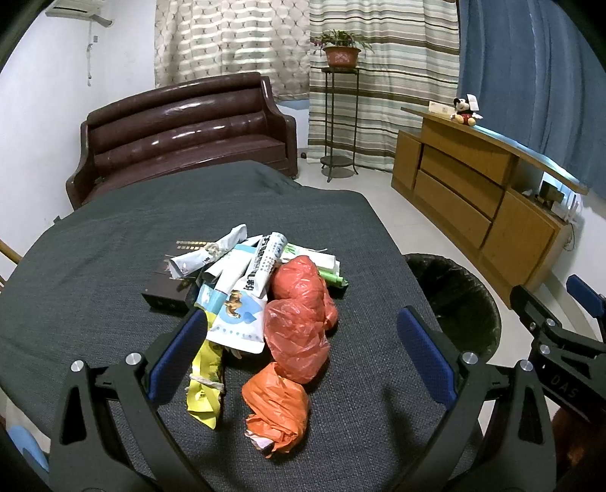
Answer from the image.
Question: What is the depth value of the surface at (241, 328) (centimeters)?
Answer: ~13.9 centimeters

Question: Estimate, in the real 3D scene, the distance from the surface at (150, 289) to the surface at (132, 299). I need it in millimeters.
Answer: ~43 millimeters

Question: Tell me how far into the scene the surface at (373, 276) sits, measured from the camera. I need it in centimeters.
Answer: ~21.8 centimeters

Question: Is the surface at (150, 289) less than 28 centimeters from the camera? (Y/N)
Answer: Y

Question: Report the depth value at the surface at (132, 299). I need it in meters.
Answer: ~0.191 meters

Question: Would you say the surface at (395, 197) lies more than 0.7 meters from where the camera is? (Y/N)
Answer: Y

